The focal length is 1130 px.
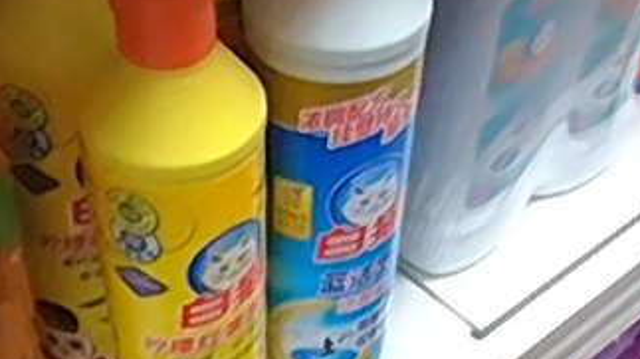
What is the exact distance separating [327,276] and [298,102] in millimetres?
75

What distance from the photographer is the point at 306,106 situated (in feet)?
1.16

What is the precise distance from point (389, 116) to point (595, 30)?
0.622 feet

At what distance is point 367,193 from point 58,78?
107 millimetres

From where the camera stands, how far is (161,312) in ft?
1.14

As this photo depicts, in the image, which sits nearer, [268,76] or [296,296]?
[268,76]

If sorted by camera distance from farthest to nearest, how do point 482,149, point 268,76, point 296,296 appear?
point 482,149, point 296,296, point 268,76

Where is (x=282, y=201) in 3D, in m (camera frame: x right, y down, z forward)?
(-0.013, 0.007, 0.378)

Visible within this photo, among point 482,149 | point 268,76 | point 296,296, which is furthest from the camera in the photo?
point 482,149

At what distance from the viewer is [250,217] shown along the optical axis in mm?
336

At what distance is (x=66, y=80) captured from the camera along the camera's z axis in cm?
33.9

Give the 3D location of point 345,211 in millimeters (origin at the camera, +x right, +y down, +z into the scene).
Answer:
(9, 11, 378)

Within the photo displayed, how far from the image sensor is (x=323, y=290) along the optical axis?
1.328 ft

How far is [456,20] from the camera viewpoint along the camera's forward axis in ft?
1.47

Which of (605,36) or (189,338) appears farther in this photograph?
(605,36)

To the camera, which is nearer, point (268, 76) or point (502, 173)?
point (268, 76)

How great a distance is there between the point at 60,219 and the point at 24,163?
25 mm

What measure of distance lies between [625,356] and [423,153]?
49.2cm

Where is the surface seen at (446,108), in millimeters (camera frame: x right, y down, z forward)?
(53, -30, 479)

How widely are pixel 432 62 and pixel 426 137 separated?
0.04 meters

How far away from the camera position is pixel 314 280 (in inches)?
15.79

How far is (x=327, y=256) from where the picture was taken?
38.9 cm

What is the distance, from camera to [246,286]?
35.0 centimetres
